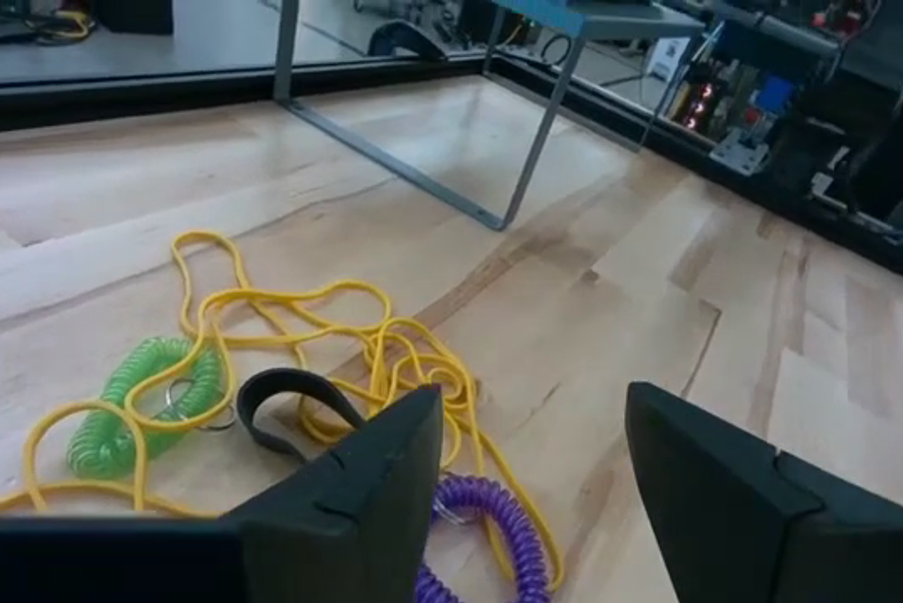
* **the green coil lateral offset (m; positive means right):** -0.126
* **the green coil distance from lens (m):** 0.162
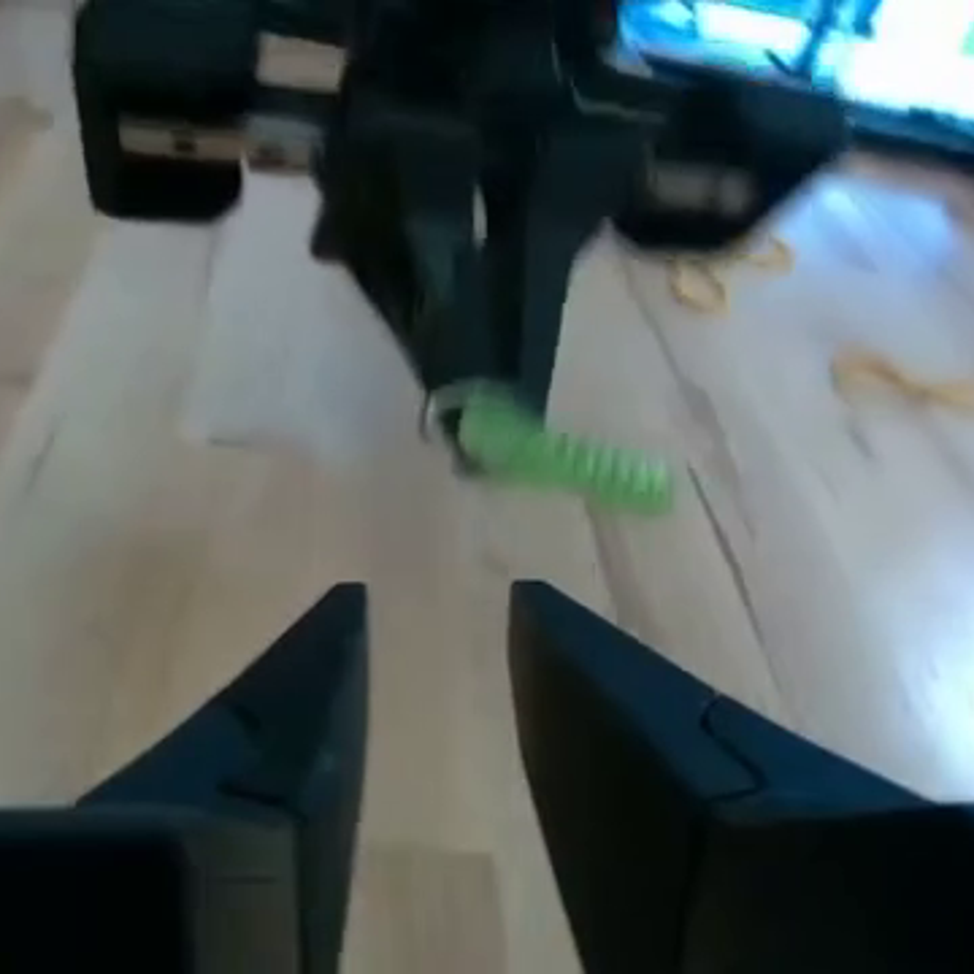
* **the green coil lateral offset (m; use signs: + is right):** +0.022
* **the green coil distance from lens (m):** 0.194
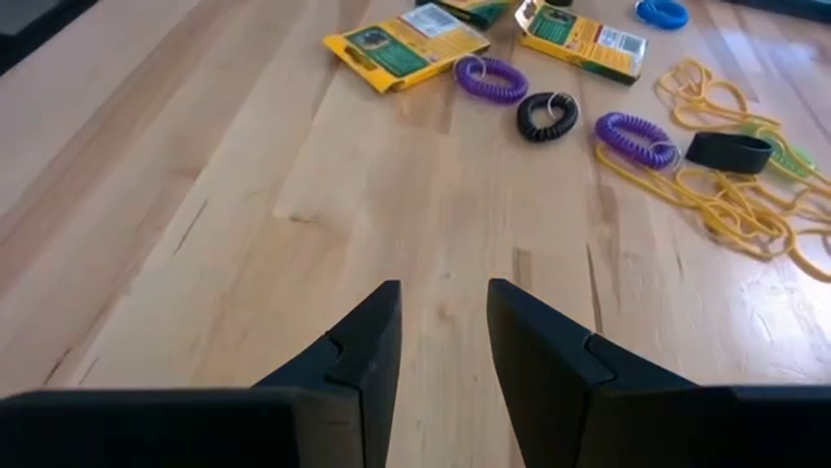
* **the yellow crayon box @ 399,51 lateral offset (m; positive means right):** -0.021
* **the yellow crayon box @ 399,51 distance from lens (m):** 0.314
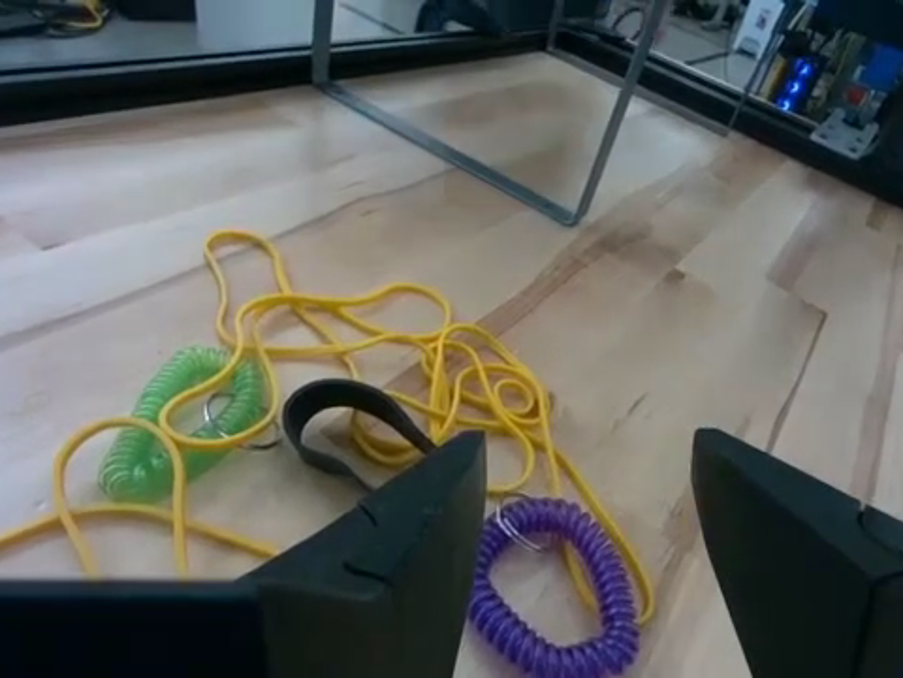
* **the green coil lateral offset (m; positive means right):** -0.118
* **the green coil distance from lens (m):** 0.161
